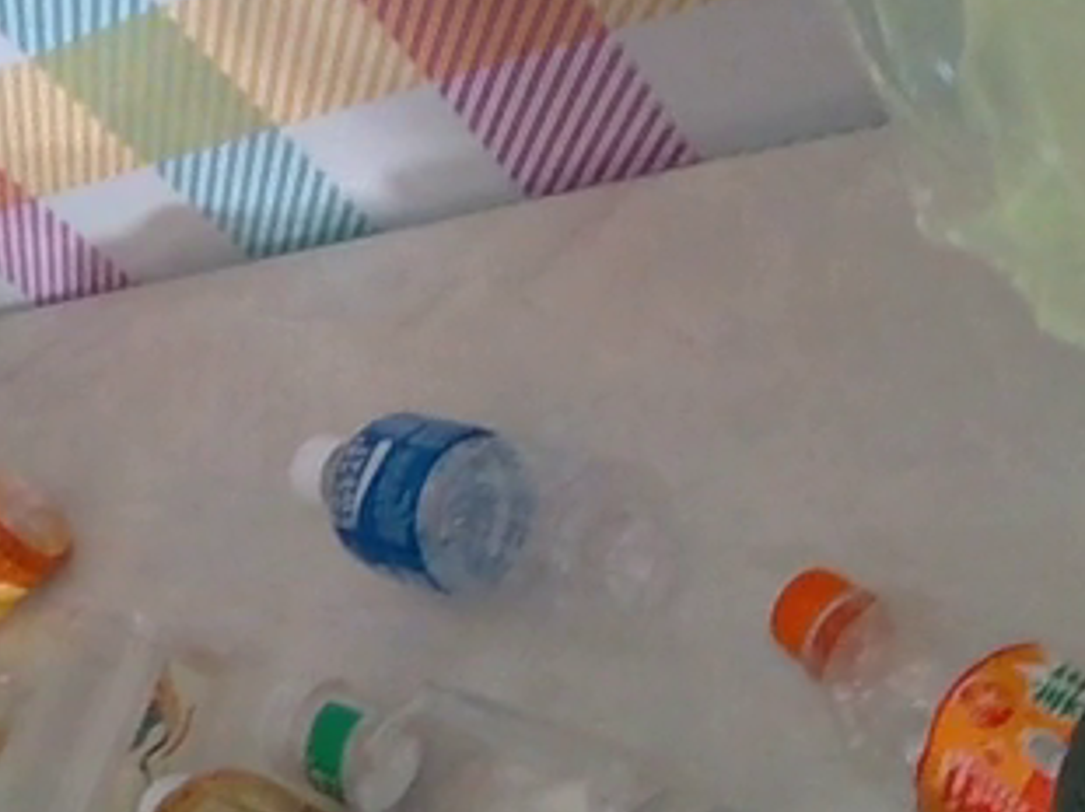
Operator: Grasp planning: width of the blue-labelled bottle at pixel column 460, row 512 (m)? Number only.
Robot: 0.063
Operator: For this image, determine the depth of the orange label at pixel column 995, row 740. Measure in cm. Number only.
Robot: 34.6
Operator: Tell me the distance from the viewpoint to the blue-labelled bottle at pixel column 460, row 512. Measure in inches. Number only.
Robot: 19.9
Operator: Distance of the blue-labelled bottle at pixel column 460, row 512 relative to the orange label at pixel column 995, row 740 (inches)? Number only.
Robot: 8.1
